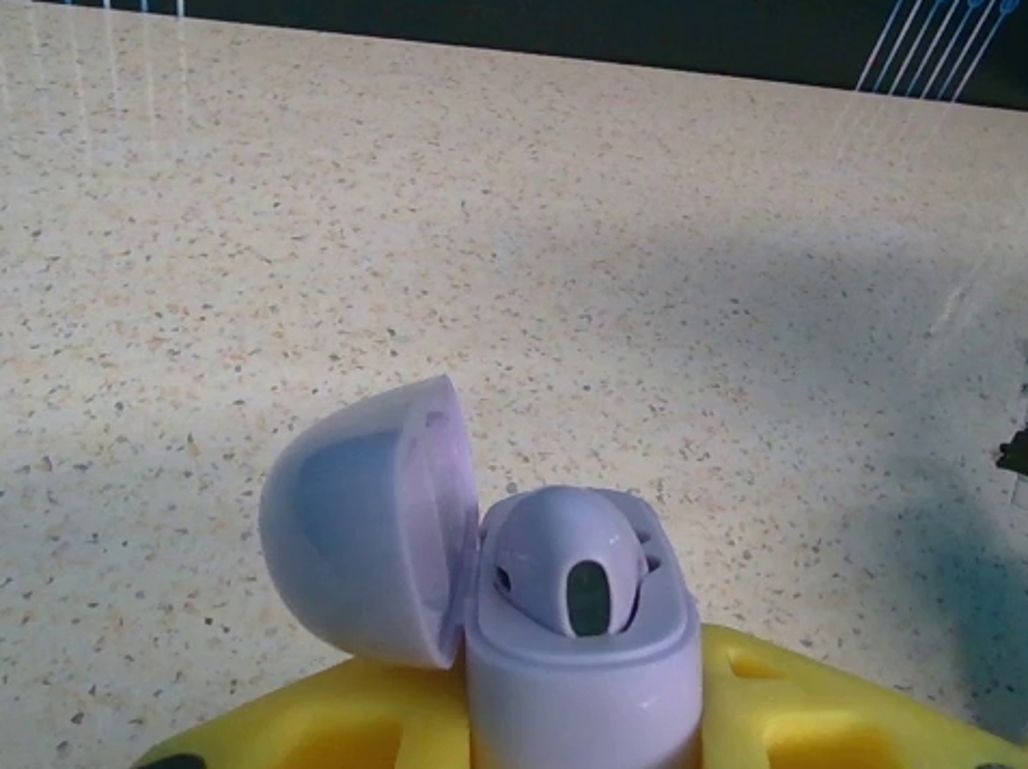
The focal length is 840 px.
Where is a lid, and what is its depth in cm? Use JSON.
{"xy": [371, 507], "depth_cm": 6.6}
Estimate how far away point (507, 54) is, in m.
0.55
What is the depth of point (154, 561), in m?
0.23
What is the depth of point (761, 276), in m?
0.43
